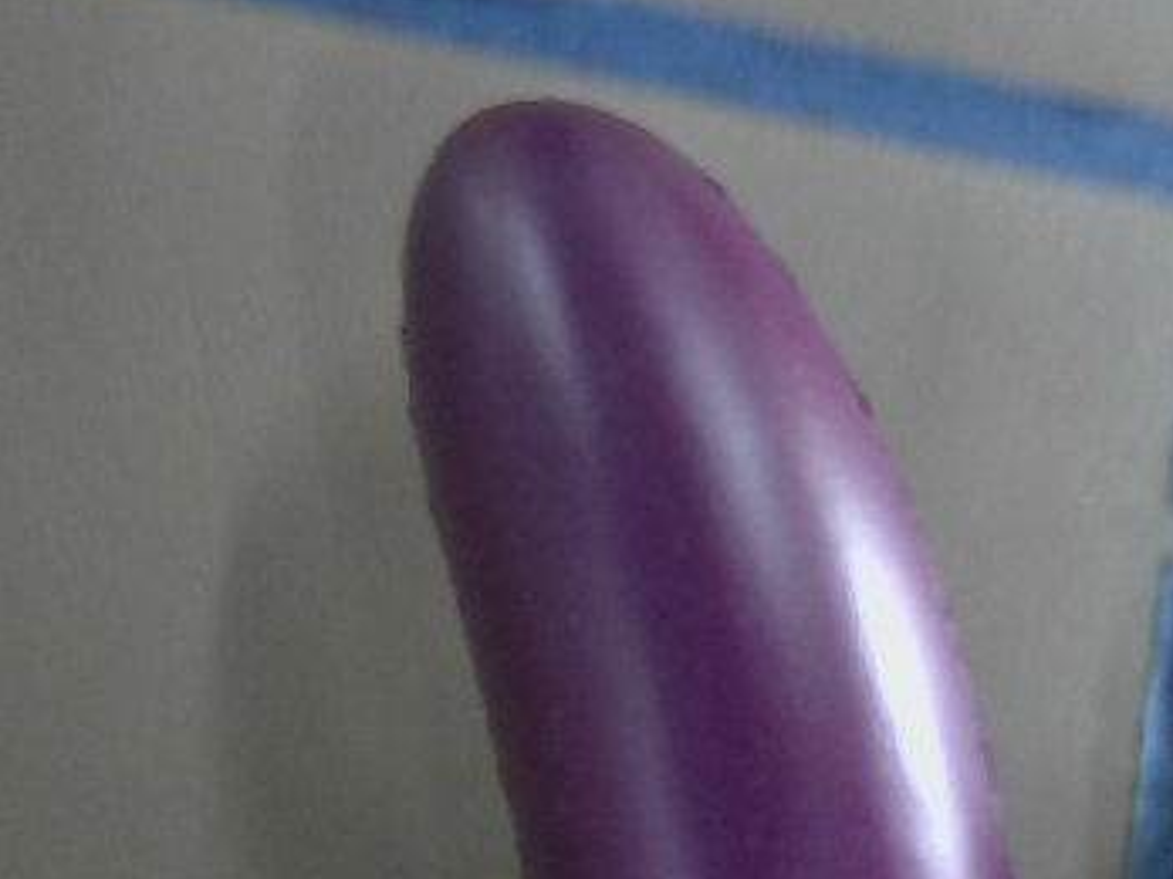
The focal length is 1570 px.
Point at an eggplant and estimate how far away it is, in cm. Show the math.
Pixel: (711, 633)
Edges: (511, 816), (979, 724)
Size in pixels = sqrt((979 - 511)**2 + (816 - 724)**2) = 477 px
Physical size ~ 3.7 cm
Depth = focal length * physical size / size in pixels = 1570 * 3.7 / 477 = 12.2 cm
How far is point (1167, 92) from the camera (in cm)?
19.2
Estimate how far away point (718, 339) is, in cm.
12.2
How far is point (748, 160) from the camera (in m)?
0.184
